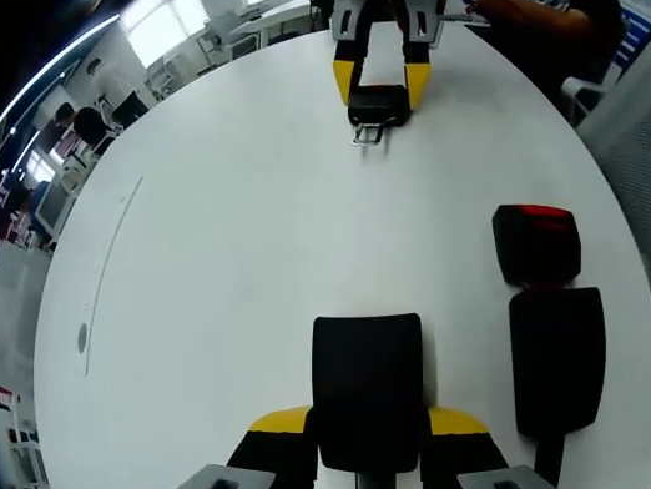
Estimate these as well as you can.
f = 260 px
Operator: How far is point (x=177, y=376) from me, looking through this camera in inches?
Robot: 6.4
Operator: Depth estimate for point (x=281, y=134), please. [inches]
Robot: 10.1
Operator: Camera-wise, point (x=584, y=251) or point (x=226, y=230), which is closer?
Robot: point (x=584, y=251)
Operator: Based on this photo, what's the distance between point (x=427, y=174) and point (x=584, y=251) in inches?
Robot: 5.4
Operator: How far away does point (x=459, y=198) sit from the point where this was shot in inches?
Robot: 6.6
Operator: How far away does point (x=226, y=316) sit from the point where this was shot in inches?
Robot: 6.9
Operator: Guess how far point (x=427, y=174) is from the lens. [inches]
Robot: 7.3
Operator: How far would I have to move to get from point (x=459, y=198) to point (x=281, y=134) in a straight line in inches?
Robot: 7.3
